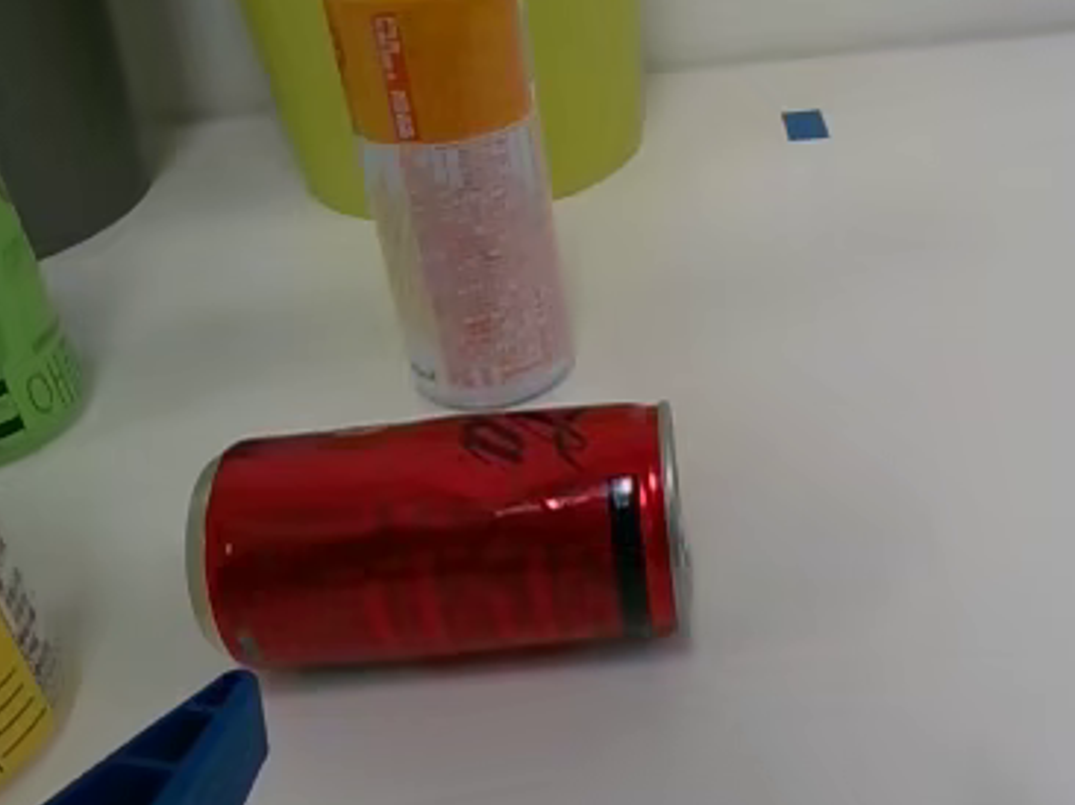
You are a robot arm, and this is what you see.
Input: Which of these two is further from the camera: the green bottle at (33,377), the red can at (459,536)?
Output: The green bottle, I'd say.
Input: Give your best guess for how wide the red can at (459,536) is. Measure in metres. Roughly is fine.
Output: 0.05 m wide.
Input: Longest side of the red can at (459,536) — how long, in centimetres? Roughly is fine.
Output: 11 cm, roughly.
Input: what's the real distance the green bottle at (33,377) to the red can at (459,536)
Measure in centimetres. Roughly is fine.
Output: Estimated: 19 cm.
